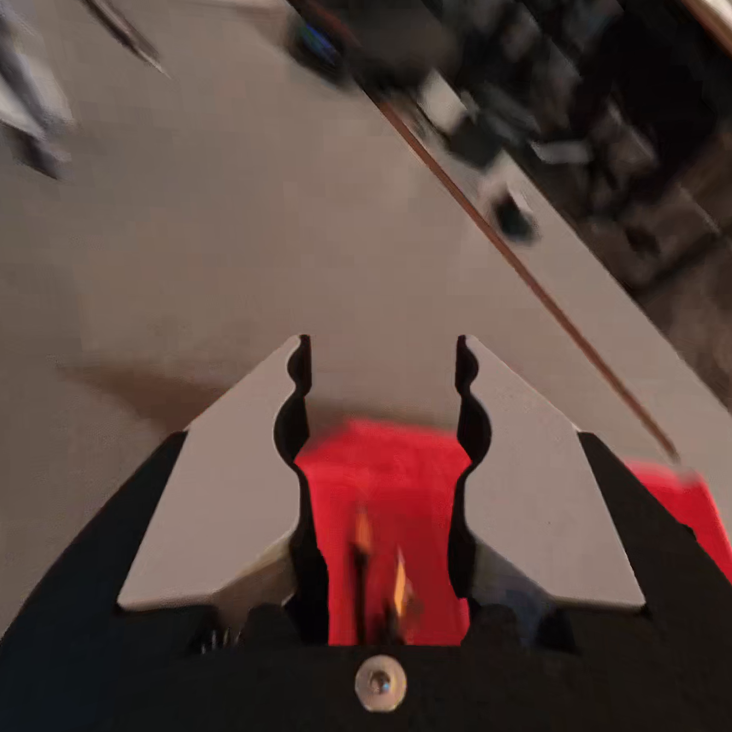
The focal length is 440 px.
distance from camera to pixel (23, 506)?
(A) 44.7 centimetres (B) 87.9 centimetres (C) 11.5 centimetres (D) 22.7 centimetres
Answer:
D
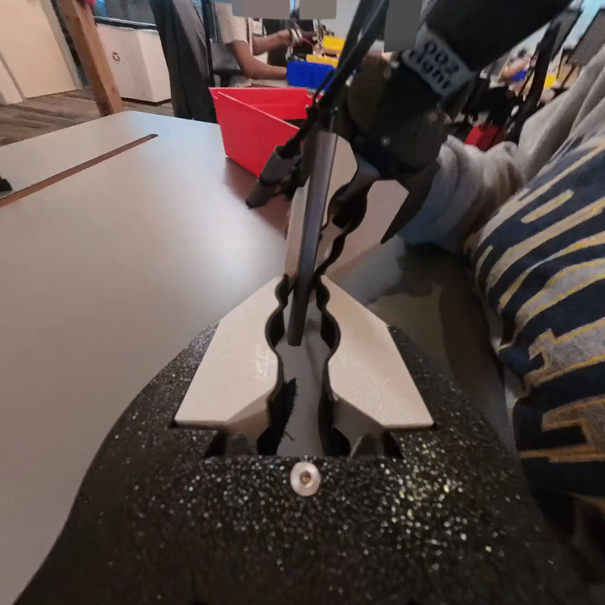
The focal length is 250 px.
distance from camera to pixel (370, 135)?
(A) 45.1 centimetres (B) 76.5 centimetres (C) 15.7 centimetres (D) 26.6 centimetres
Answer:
C
